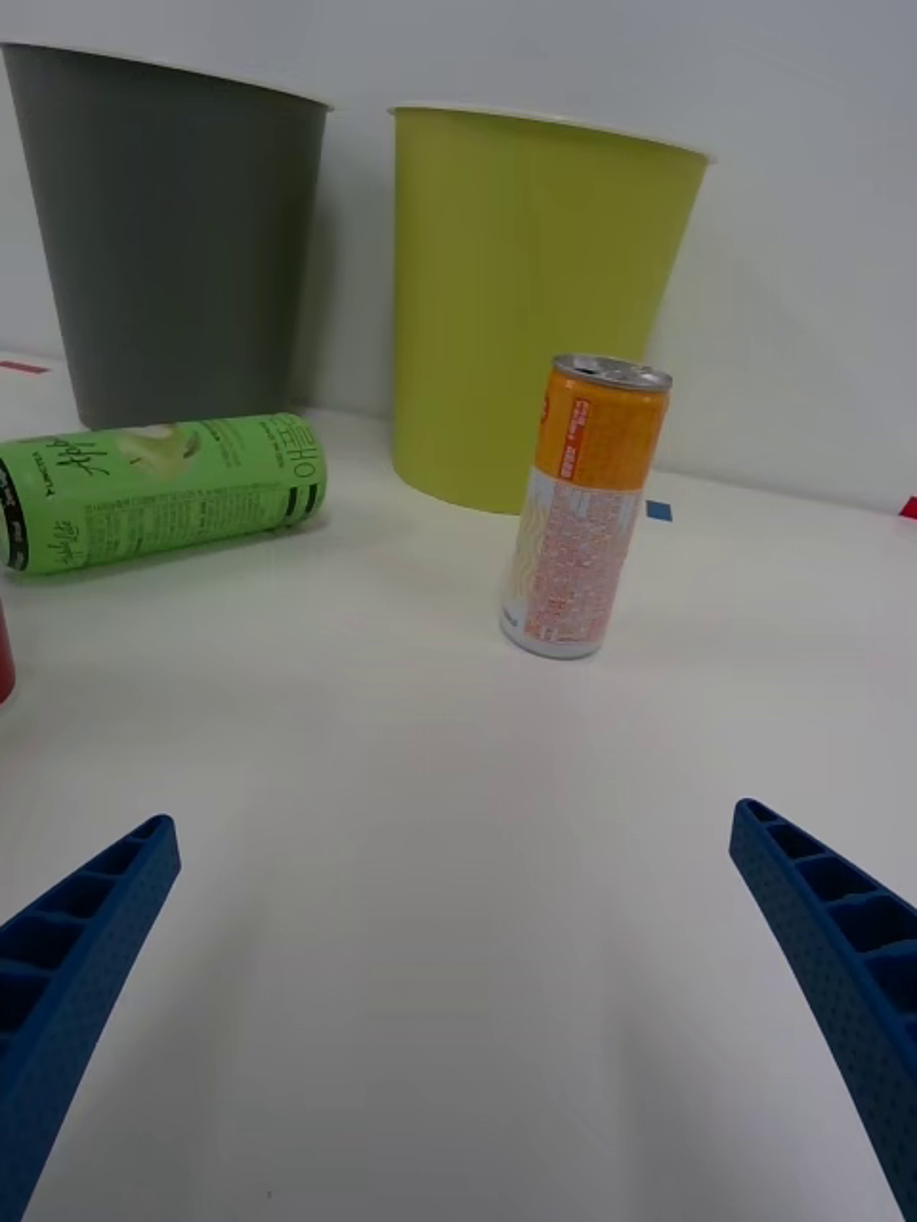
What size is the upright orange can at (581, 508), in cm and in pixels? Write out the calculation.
True span: about 13.9 cm
Edges: (549, 657), (615, 359)
Span in pixels = sqrt((615 - 549)^2 + (657 - 359)^2) = 305 px
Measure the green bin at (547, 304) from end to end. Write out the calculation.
True span: about 22.7 cm
Edges: (497, 511), (552, 122)
Span in pixels = sqrt((552 - 497)^2 + (511 - 122)^2) = 393 px
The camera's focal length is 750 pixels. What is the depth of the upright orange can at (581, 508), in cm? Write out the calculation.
Distance from the camera = focal length * true span / span in pixels = 750 * 13.9 / 305 = 34.2 cm
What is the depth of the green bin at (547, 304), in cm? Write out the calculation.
Distance from the camera = focal length * true span / span in pixels = 750 * 22.7 / 393 = 43.3 cm
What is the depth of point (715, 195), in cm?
55.2
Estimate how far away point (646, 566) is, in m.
0.477
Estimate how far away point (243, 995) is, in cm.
19.7
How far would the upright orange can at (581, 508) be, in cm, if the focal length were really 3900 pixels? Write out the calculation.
Distance from the camera = focal length * true span / span in pixels = 3900 * 13.9 / 305 = 177.7 cm
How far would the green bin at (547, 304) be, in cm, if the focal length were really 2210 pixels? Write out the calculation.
Distance from the camera = focal length * true span / span in pixels = 2210 * 22.7 / 393 = 127.7 cm
